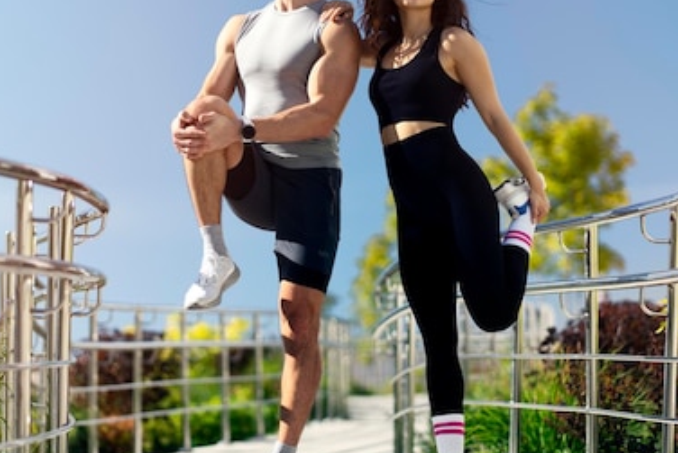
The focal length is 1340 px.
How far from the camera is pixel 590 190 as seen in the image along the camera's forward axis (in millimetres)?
32215

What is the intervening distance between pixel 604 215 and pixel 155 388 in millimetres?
8922

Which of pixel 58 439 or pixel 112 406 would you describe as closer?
pixel 58 439

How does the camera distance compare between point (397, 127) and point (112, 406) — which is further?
point (112, 406)

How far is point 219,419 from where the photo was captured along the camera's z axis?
13927 mm

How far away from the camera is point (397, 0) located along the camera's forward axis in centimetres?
488

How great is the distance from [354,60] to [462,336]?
18.7 feet

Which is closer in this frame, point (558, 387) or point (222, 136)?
point (222, 136)

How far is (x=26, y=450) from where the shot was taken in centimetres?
406

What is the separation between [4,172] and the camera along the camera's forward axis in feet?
12.8

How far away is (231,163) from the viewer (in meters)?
4.96

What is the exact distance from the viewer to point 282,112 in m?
4.90

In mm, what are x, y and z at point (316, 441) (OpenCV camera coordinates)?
(-180, 1707, 10706)

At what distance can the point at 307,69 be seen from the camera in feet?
16.6

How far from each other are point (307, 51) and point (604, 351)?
4.46m

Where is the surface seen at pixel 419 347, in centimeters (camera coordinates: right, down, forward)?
(49, 74, 830)

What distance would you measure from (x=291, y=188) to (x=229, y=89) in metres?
0.55

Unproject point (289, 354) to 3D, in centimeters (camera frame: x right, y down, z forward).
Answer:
(-19, 49, 510)

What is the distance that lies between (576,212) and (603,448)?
24.9m

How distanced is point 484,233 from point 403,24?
0.87 m

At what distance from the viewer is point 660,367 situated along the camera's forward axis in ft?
25.7

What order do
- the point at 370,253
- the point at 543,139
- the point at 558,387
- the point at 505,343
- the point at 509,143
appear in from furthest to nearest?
the point at 370,253, the point at 543,139, the point at 505,343, the point at 558,387, the point at 509,143

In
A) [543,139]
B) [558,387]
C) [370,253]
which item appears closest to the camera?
[558,387]
